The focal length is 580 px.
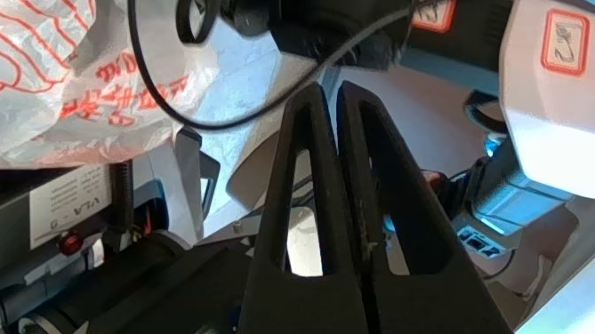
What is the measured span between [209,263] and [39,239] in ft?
0.574

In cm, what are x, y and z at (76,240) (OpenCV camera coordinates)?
(-24.0, 7.9, 62.5)

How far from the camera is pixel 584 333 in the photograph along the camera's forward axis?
2.969 ft

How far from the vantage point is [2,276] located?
566 millimetres

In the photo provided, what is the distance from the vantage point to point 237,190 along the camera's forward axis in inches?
57.50

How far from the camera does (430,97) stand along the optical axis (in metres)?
1.400

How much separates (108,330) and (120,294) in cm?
8.8

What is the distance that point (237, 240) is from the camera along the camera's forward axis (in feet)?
1.964

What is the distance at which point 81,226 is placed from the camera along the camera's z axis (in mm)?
625

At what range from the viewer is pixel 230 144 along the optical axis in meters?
1.365

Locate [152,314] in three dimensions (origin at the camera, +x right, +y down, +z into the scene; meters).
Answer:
(-0.127, 0.128, 0.508)

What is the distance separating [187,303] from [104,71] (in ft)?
0.733

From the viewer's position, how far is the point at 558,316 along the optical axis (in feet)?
2.994

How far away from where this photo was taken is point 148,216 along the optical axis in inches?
28.59

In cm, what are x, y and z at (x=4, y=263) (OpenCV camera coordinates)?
(-28.6, 9.3, 55.8)
